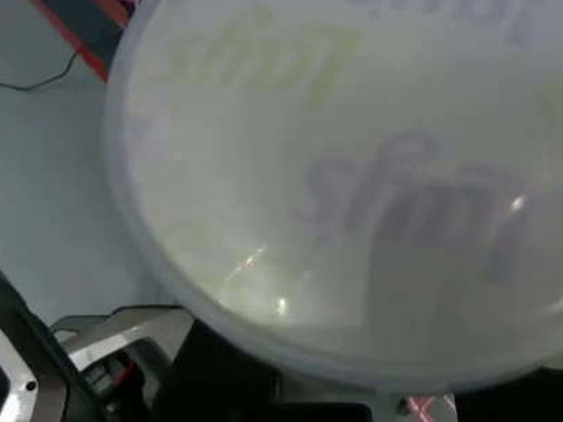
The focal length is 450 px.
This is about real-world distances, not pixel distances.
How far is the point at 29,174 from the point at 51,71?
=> ~0.34 m
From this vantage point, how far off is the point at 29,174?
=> ~1.39 m
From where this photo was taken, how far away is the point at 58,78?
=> ~1.47 m
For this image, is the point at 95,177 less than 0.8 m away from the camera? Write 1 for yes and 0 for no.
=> 0
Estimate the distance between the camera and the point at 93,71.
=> ~1.45 m
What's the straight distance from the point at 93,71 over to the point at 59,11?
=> ~0.22 m
